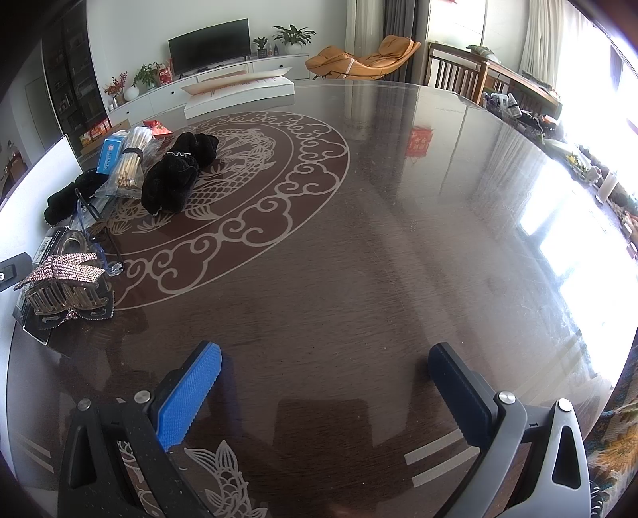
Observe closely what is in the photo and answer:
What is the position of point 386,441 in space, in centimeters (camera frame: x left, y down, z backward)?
(-2.9, 7.5, -8.9)

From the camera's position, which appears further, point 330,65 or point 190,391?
point 330,65

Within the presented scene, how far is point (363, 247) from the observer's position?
151 millimetres

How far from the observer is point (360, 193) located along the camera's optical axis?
0.596 feet

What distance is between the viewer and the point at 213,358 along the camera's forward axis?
0.328 ft

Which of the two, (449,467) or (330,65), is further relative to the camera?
(330,65)

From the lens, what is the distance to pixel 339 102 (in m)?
0.326

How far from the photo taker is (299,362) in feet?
0.365

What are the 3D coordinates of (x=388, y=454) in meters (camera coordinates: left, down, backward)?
(-0.029, 0.081, -0.085)

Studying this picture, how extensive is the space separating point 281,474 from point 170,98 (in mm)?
3079

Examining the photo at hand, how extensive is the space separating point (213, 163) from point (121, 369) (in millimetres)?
204

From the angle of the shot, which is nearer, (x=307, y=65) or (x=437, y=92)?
(x=437, y=92)

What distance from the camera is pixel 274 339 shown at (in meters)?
0.118

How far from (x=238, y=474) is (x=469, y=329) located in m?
0.141

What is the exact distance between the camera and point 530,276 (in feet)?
0.453

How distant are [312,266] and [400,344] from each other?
6.6cm

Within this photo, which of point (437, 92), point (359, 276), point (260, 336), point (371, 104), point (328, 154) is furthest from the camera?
point (437, 92)

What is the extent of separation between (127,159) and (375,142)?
0.275 meters

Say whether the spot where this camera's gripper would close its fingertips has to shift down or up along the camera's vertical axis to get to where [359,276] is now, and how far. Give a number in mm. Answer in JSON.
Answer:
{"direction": "up", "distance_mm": 35}

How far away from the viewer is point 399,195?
0.182 meters

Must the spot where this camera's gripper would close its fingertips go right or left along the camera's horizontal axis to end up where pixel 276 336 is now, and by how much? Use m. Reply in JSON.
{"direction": "left", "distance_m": 0.024}

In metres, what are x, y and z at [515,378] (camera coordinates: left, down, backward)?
(-0.111, 0.060, -0.099)

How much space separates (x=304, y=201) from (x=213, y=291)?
9.2 cm

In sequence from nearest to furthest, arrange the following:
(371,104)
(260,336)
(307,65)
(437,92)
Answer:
1. (260,336)
2. (371,104)
3. (437,92)
4. (307,65)

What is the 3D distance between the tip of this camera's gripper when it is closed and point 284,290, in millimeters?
35

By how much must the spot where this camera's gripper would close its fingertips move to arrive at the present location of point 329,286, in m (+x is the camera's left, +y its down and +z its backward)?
(-0.002, -0.029, -0.006)

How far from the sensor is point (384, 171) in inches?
7.92
